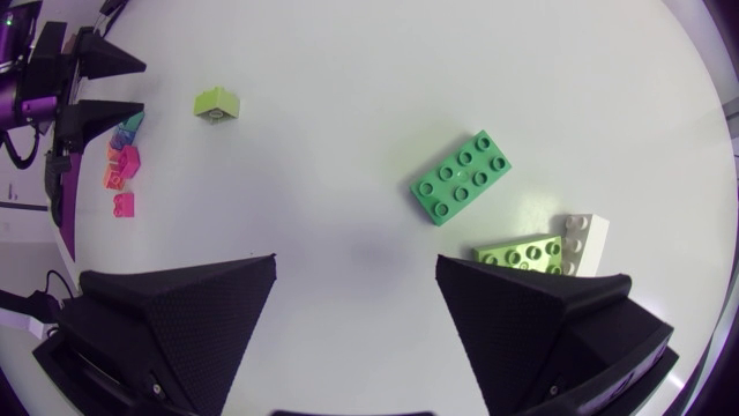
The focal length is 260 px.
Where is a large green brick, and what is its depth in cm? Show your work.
Position in the image: (463, 175)
Endpoints: (444, 157), (475, 198)
Span in the image = sqrt((475 - 444)**2 + (198 - 157)**2) = 51 px
Physical span ~ 3.2 cm
Depth = focal length * physical span / span in the image = 260 * 3.2 / 51 = 16.3 cm
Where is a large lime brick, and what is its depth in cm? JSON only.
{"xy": [522, 251], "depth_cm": 14.0}
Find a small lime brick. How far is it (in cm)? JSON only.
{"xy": [216, 104], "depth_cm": 18.6}
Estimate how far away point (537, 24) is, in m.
0.161
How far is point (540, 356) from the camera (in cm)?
4.5
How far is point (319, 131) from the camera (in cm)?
19.6
